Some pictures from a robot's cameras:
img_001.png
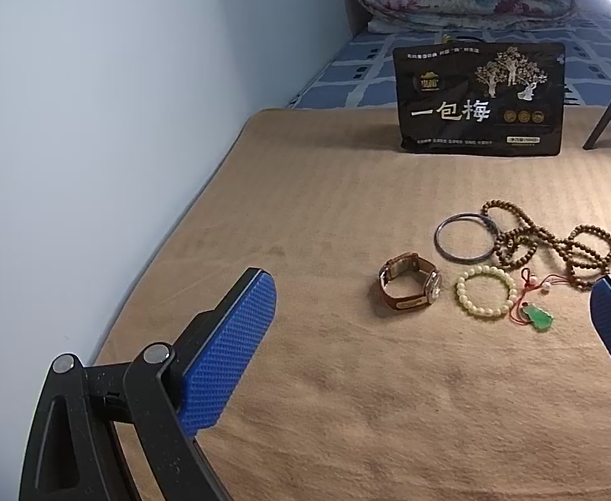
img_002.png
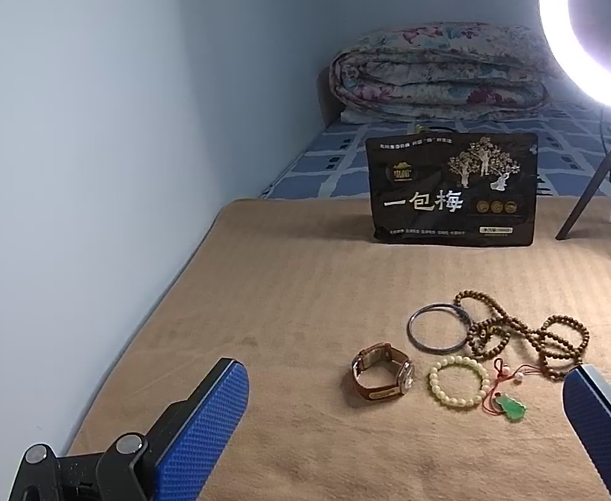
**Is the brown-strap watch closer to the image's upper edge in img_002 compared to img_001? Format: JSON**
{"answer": "no"}

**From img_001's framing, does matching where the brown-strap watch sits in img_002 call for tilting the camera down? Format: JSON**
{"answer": "no"}

